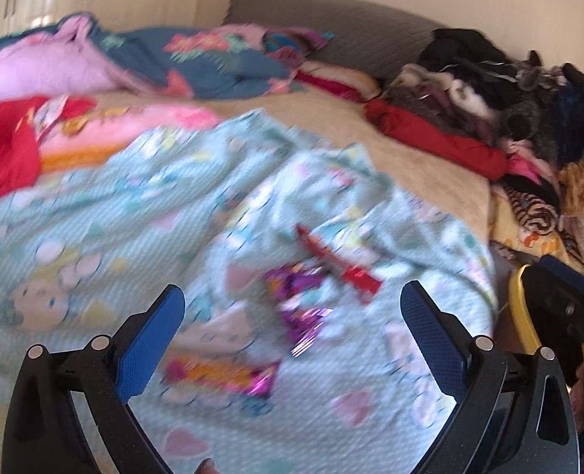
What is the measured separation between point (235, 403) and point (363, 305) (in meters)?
0.152

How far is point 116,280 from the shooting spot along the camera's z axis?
0.203 meters

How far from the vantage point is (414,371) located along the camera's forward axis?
0.655 feet

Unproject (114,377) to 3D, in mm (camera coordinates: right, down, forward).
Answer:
(-51, 42, 57)

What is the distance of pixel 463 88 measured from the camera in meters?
0.723

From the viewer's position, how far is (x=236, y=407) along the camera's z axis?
0.158m

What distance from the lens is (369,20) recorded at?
1.129m

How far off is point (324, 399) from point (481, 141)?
1.001m

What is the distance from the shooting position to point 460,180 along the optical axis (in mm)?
626

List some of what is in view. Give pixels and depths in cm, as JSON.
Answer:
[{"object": "long wrapper", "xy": [337, 265], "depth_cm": 25.7}, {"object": "crinkled wrapper", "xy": [304, 330], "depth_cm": 20.4}]

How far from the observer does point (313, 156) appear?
441mm

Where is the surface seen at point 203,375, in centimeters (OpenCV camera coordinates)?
(-5.8, 9.4, 15.4)

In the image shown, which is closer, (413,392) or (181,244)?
(413,392)

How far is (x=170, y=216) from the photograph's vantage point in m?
0.269

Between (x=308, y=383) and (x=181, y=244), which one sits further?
(x=181, y=244)

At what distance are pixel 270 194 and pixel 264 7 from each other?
196.2 centimetres

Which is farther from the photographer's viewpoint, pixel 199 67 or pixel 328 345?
pixel 199 67

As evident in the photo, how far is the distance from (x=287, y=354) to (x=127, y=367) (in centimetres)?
15.4
